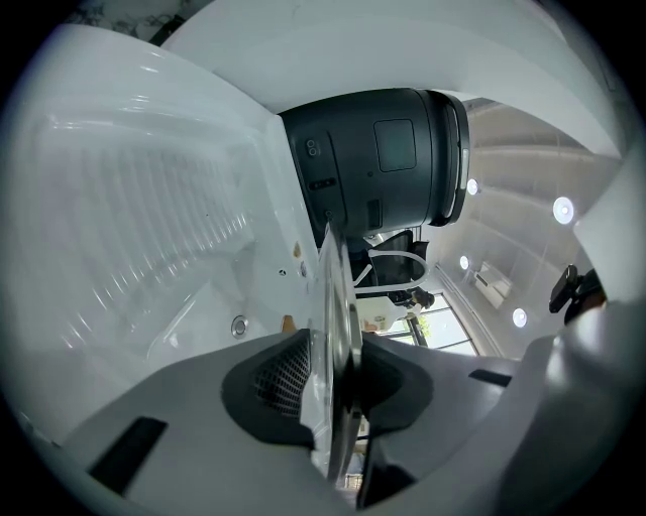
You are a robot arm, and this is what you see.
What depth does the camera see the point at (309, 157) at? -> ~42.4 centimetres
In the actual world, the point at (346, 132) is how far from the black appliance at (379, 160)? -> ~13.0 centimetres
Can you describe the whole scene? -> A fisheye view, turned on its side, shows a glossy white basin with ridges and a drain hole next to a dark, boxy appliance. Grey gripper parts with black pads reach in from the bottom edge. In the background there is a bright window and a ceiling with round lights.
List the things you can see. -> White basin, dark appliance, gripper parts, window, ceiling lights
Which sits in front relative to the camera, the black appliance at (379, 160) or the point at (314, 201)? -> the black appliance at (379, 160)
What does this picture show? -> It is a sideways wide-angle view from a gripper over a ridged white basin, with a dark appliance beside it and a room with ceiling lights behind.
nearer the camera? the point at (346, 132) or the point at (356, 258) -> the point at (346, 132)
